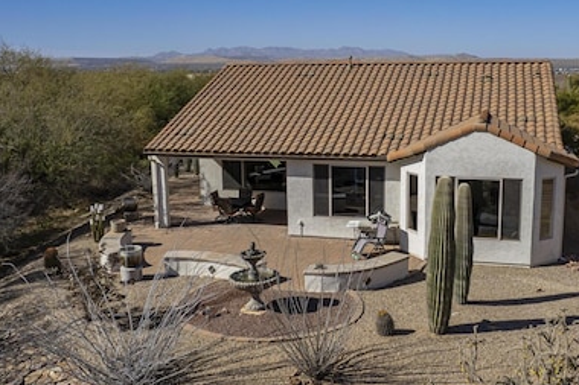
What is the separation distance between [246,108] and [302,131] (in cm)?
336

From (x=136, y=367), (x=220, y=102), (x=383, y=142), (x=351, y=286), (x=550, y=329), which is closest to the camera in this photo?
(x=550, y=329)

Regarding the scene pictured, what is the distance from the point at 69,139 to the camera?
1057 inches

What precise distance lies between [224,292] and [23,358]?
180 inches

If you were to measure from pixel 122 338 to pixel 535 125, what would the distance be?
44.9 feet

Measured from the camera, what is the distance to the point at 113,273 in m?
17.4

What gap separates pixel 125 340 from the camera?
36.3ft

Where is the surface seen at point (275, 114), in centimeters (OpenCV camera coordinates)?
(-49, -277, 2232)

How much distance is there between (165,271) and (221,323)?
4.08 metres

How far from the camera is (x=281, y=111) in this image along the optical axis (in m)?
22.5

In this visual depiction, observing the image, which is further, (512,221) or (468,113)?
(468,113)

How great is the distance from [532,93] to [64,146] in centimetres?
1861

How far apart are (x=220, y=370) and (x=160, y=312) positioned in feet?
10.7

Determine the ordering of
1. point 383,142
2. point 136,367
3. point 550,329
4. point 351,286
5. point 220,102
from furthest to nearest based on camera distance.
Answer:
1. point 220,102
2. point 383,142
3. point 351,286
4. point 136,367
5. point 550,329

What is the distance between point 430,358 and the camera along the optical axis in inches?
444

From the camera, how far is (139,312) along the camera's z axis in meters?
14.2

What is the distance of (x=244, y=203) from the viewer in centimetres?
2237

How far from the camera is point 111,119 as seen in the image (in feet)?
98.4

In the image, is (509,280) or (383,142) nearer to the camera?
(509,280)

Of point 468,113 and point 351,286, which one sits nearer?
point 351,286

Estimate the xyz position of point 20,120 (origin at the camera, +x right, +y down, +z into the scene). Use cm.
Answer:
(-1121, -302, 2716)

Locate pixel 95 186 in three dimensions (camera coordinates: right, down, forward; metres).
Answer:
(-9.22, -0.31, 30.76)

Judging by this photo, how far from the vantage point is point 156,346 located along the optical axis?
10195mm
